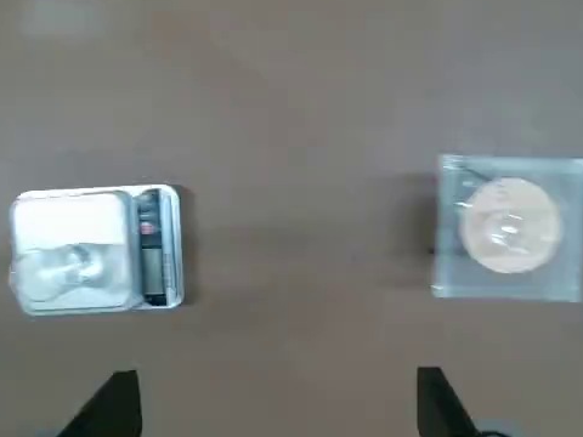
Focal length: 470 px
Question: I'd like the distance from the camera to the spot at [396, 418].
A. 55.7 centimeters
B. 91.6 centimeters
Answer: A.

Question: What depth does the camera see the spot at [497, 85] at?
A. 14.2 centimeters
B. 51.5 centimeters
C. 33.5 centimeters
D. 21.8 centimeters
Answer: B.

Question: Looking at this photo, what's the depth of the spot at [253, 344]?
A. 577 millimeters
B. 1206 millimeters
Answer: A.

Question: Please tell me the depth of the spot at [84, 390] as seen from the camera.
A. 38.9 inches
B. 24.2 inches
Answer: B.

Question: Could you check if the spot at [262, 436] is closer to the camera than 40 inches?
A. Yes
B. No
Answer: A.

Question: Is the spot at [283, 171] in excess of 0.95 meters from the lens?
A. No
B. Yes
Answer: A.

